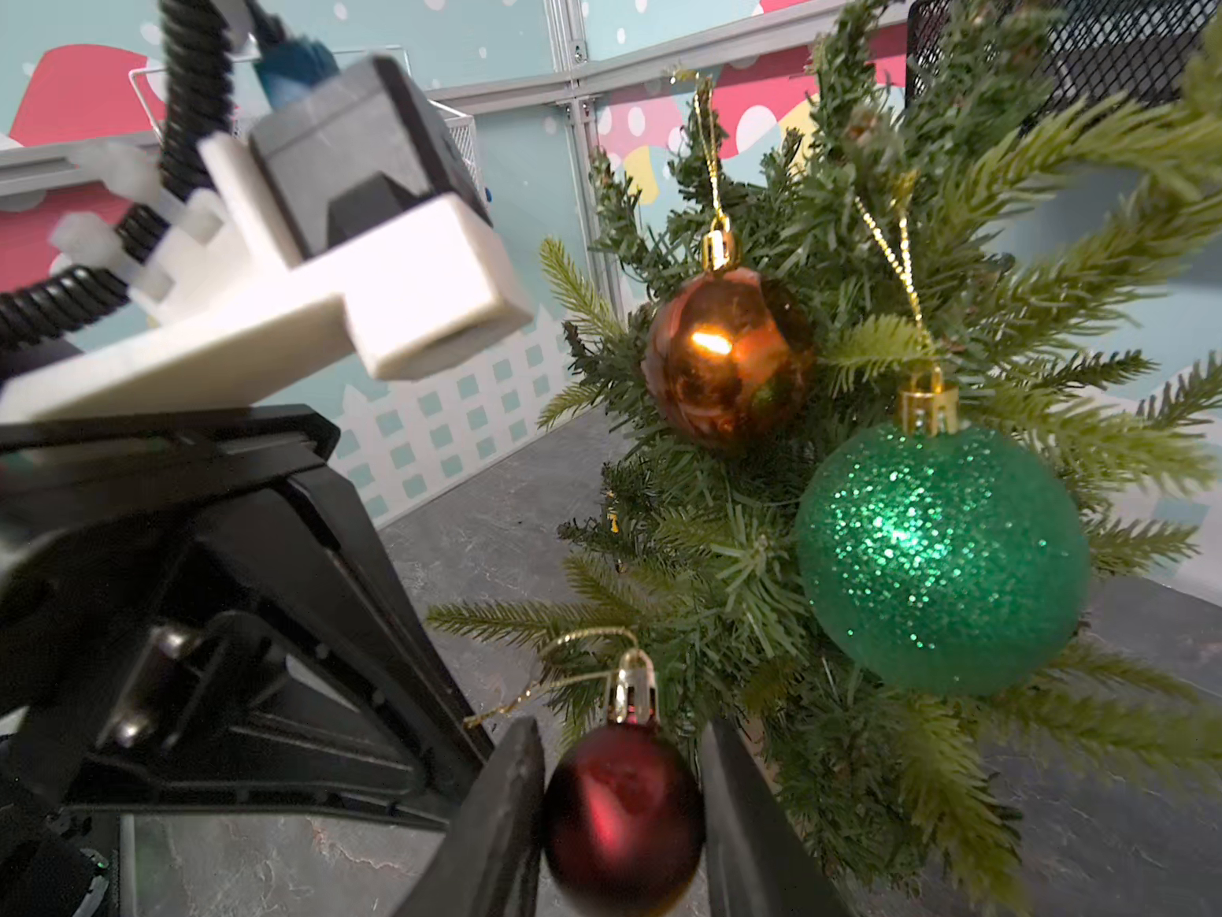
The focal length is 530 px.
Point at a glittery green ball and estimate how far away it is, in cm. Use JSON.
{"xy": [945, 549], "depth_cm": 10.2}
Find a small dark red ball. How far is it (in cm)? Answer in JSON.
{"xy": [624, 815], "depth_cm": 7.7}
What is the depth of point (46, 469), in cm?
8.5
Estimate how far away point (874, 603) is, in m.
0.109
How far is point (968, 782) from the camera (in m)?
0.143
